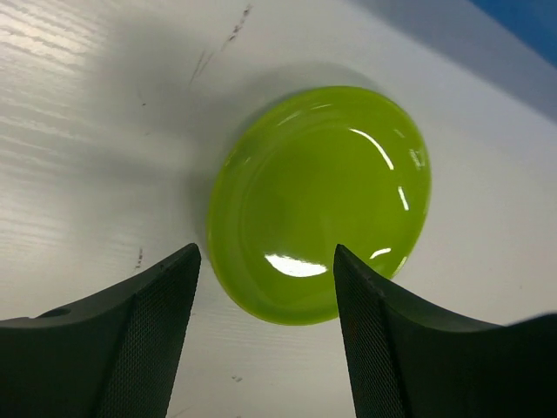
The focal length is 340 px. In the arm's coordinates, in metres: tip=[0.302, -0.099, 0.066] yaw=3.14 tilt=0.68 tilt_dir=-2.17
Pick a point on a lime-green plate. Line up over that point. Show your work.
Lime-green plate: at (329, 171)
Spot straight below the gripper: (233, 217)
Offset right in the image ≈ 0.060 m
Offset up in the image ≈ 0.020 m
Image right, in the arm's axes = (cos(yaw), sin(yaw)) = (cos(3.14), sin(3.14)) = (-1.000, 0.002)
Image up, in the arm's axes = (-sin(yaw), cos(yaw)) = (-0.002, -1.000)
Move = offset right · image right + offset up · image up = 0.060 · (-1.000, 0.002) + 0.020 · (-0.002, -1.000) = (-0.060, -0.020) m
New position = tip + move = (0.302, -0.099) + (-0.060, -0.020) = (0.242, -0.119) m
Length of the move = √((-0.060)² + (-0.020)²) = 0.063 m
Lined up to begin with (within 0.02 m)? 0.063 ≥ 0.02, so no
